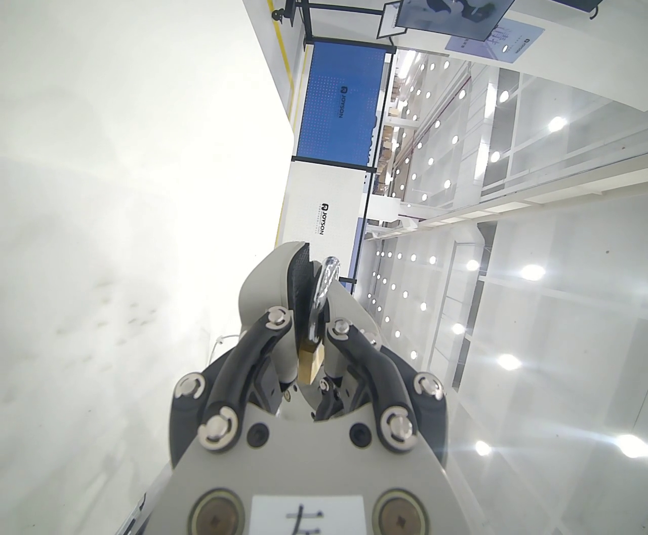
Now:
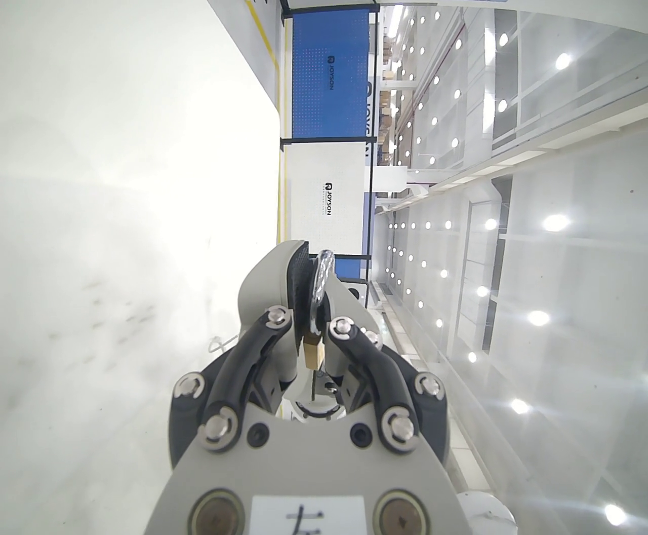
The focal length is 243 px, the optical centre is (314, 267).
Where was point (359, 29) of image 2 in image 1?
[373, 66]
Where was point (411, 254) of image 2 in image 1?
[394, 283]
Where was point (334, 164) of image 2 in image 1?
[333, 187]
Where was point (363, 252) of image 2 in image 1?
[350, 275]
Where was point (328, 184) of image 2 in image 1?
[324, 205]
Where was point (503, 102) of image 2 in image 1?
[496, 153]
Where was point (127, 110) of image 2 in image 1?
[169, 119]
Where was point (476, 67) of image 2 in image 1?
[476, 118]
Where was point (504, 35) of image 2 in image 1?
[505, 92]
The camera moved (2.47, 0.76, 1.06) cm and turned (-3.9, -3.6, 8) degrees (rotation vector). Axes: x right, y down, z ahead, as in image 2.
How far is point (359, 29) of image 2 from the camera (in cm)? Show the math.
Match in image 1: (373, 66)
Lens distortion: too large to triangulate
Depth by eye: about 265.1 cm
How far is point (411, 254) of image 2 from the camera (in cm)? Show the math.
Match in image 1: (394, 283)
Lens distortion: small
With the camera's turn undone = (394, 283) rotated by (3.9, 3.6, -8) degrees = (412, 254)
Parallax in x = 412 - 411 = 1 px, too small to triangulate
Depth by eye: about 729.7 cm
